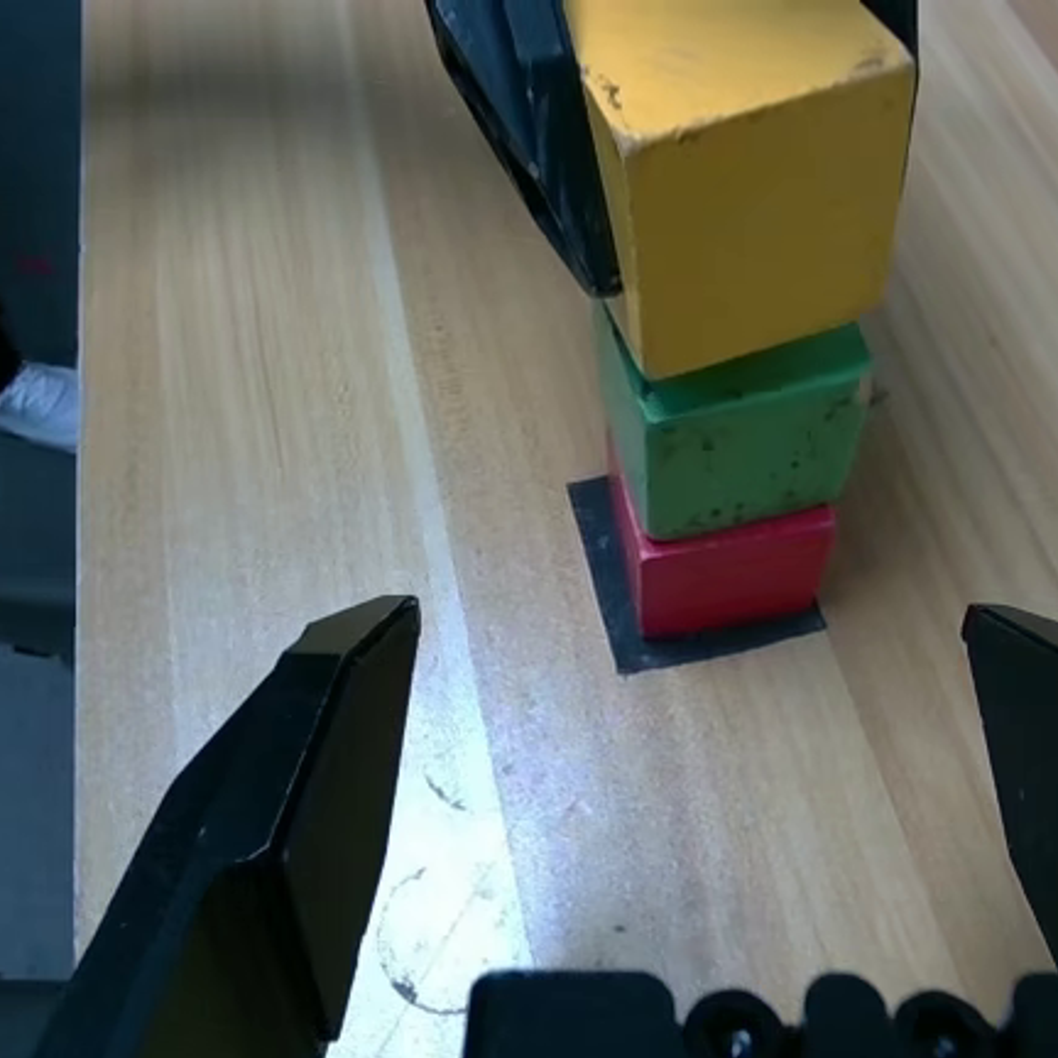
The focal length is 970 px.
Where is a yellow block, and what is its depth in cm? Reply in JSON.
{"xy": [748, 116], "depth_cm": 12.9}
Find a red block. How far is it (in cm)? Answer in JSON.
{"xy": [748, 574], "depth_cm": 20.8}
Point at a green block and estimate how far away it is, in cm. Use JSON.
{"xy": [748, 439], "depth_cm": 17.4}
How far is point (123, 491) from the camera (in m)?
0.248
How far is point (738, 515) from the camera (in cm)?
19.4
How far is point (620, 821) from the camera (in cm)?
20.8
